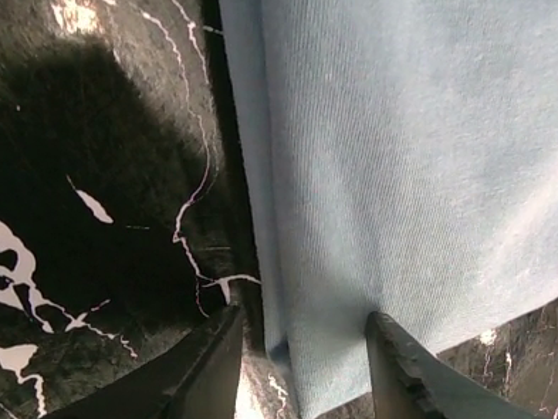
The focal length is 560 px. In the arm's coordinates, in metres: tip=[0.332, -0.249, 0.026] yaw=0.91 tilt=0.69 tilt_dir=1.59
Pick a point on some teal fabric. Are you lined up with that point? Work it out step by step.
Teal fabric: at (490, 100)
Going straight down, the gripper lands at: (304, 326)
Offset right in the image ≈ 0.053 m
Offset up in the image ≈ 0.057 m
Image right, in the arm's axes = (cos(yaw), sin(yaw)) = (cos(0.91), sin(0.91)) = (0.614, 0.790)
Image up, in the arm's axes = (-sin(yaw), cos(yaw)) = (-0.790, 0.614)
Move = offset right × image right + offset up × image up = 0.053 × (0.614, 0.790) + 0.057 × (-0.790, 0.614) = (-0.012, 0.077) m
Goal = tip + move = (0.332, -0.249) + (-0.012, 0.077) = (0.320, -0.172) m
Distance to move = √((-0.012)² + 0.077²) = 0.078 m
Lined up (within 0.02 m)? 0.078 ≥ 0.02, so no
